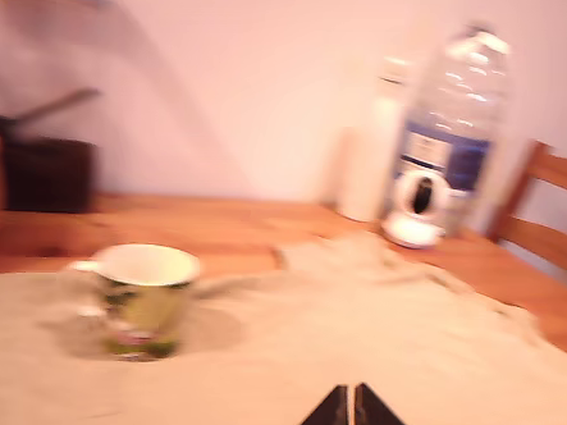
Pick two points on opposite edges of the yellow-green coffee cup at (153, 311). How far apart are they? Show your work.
True size ≈ 10.8 cm
Edges: (125, 244), (171, 352)
Apparent size = √((171 − 125)² + (352 − 244)²) = 117 px
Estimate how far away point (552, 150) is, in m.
1.127
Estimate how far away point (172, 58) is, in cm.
82.1
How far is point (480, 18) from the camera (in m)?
0.960
